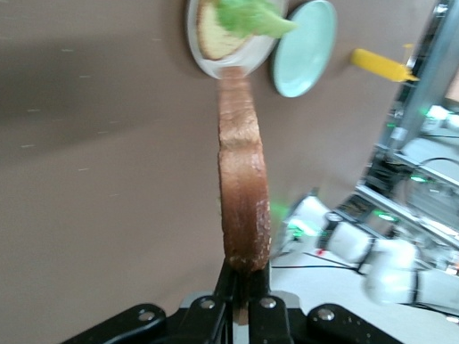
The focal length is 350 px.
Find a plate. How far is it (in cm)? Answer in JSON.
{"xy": [303, 53], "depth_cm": 73.5}
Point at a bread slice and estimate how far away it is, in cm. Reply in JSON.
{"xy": [217, 43], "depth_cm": 49.9}
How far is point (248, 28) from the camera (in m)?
0.513
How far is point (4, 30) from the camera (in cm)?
30.9
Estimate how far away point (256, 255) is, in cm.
13.7
